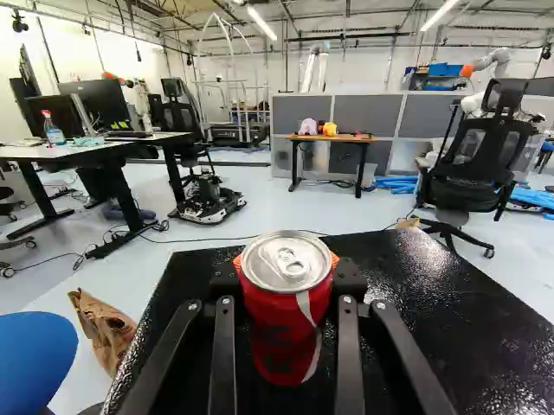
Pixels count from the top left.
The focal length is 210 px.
Which is more close to camera, the spray bottle seen at [52, 129] or the brown paper bag seen at [102, 328]?
brown paper bag
Depth of the grey partition seen at [357, 115] from the viewer? Use m. Leave out the unit.
2.67
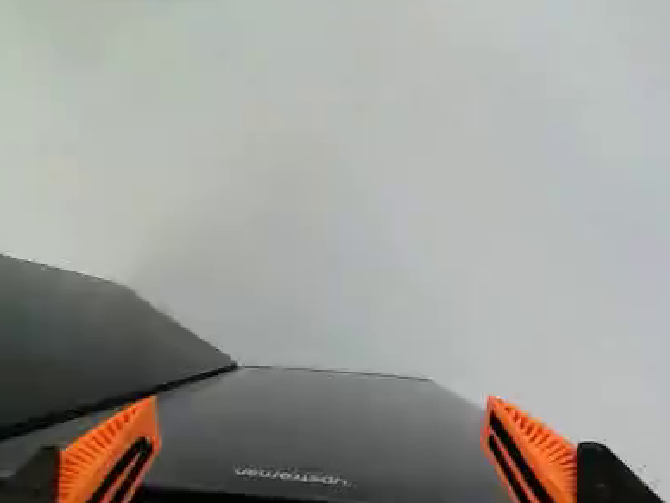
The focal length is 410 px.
Depth of the spot at pixel [422, 38] from the viewer? Use m. Leave out the unit.
1.14
